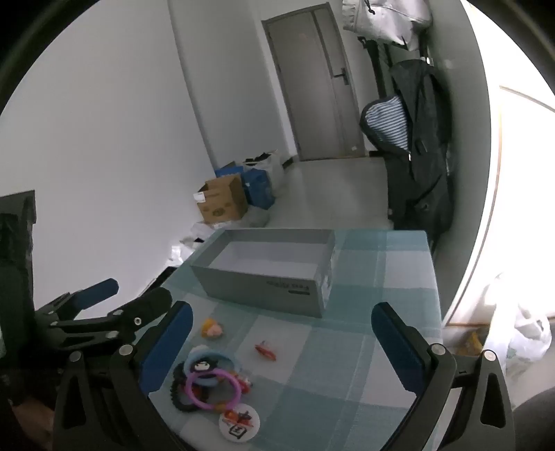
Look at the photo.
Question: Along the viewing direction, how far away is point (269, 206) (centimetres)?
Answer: 156.7 centimetres

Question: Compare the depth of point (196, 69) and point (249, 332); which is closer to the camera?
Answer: Point (249, 332)

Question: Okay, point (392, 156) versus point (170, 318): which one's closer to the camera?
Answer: Point (170, 318)

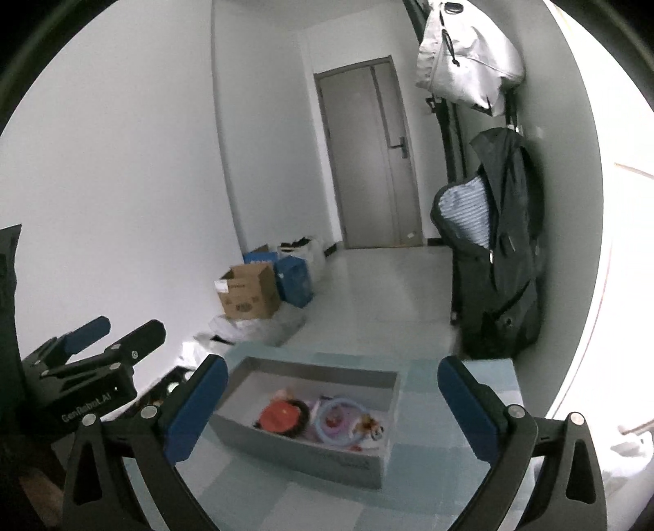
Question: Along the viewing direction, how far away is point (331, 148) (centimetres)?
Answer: 229.6 centimetres

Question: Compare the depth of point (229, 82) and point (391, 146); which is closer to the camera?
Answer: Point (229, 82)

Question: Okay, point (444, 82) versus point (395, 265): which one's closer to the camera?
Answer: Point (444, 82)

